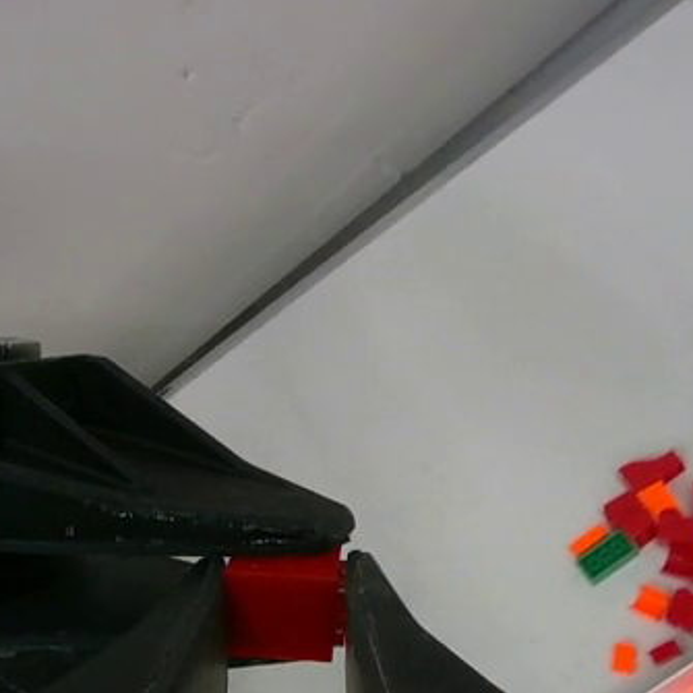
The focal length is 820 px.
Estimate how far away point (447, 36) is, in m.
0.661
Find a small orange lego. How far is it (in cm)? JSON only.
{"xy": [652, 600], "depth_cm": 44.8}
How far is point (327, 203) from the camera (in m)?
0.737
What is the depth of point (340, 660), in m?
0.534
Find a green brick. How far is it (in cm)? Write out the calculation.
Pixel: (615, 549)
Edge pixels: (586, 573), (629, 540)
Size in pixels = √((629 - 586)² + (573 - 540)²) = 54 px
True size ≈ 3.0 cm
Distance = focal length · true size / size in pixels = 820 · 3.0 / 54 = 45.6 cm
